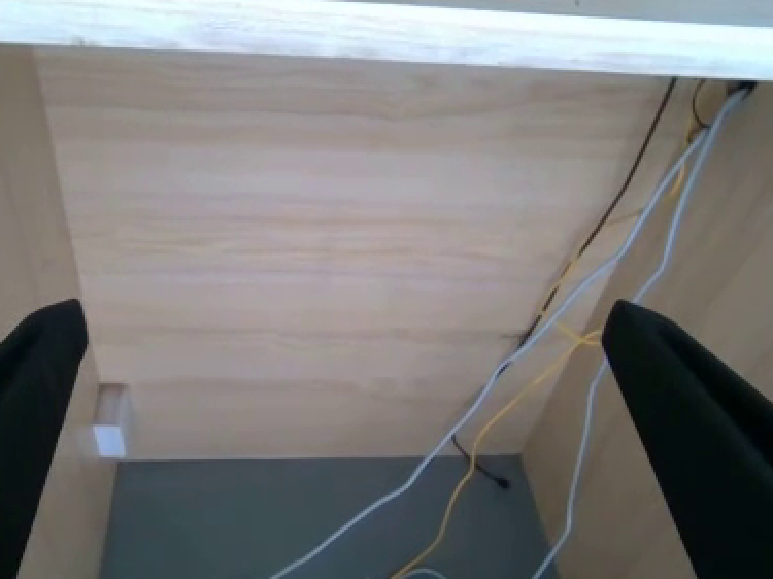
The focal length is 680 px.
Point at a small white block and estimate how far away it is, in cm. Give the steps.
Location: (110, 427)
Edges: (112, 384), (112, 458)
Size in the image = 458 - 384 = 74 px
Real size ≈ 11.9 cm
Depth = focal length * real size / size in the image = 680 * 11.9 / 74 = 109.4 cm
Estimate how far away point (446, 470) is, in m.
1.24
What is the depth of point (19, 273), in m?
0.68
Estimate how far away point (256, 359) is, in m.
1.08
